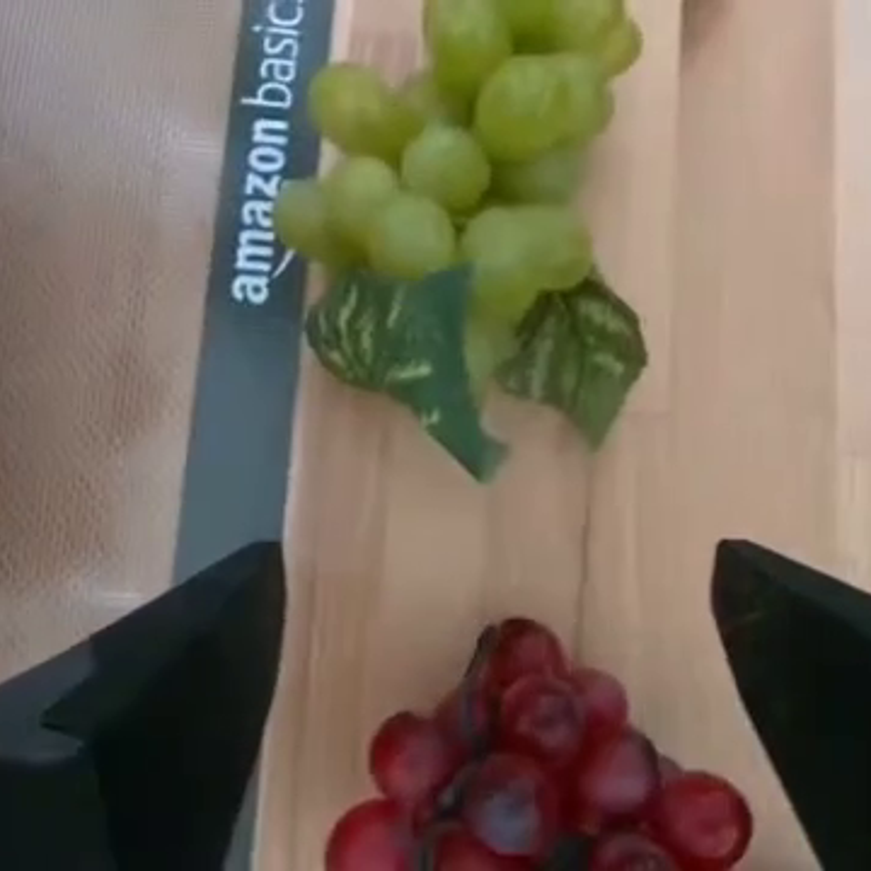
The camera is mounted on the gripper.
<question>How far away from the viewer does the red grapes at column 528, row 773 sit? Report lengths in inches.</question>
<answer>6.0 in</answer>
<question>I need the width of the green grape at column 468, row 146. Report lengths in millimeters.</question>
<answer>18 mm</answer>
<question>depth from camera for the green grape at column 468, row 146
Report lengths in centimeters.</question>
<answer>15.6 cm</answer>
